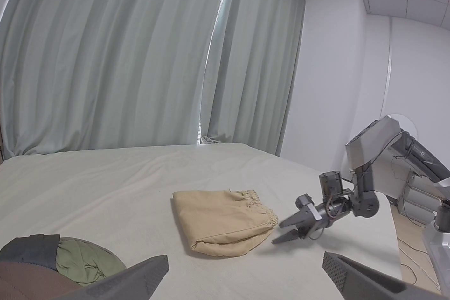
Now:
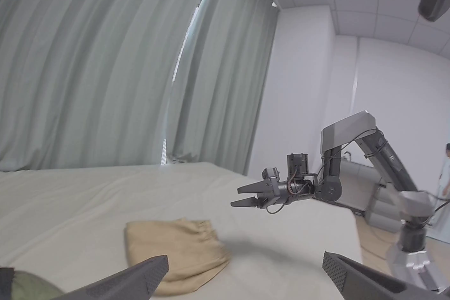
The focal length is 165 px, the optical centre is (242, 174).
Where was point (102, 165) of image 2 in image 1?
[141, 146]
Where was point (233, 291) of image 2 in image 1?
[280, 256]
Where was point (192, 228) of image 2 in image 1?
[238, 196]
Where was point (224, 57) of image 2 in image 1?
[254, 39]
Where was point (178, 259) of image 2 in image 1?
[228, 223]
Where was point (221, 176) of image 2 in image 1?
[256, 156]
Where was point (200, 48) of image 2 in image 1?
[231, 30]
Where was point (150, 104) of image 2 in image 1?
[186, 87]
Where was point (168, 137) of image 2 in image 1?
[203, 119]
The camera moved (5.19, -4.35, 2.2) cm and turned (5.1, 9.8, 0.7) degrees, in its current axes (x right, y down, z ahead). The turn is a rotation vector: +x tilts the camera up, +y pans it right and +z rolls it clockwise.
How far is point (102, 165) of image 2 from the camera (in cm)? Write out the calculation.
Same point in image 1: (141, 146)
Lens distortion: too large to triangulate
Depth by eye: about 93.1 cm
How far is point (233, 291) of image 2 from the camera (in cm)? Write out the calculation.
Same point in image 1: (280, 256)
Lens distortion: too large to triangulate
Depth by eye: about 32.3 cm
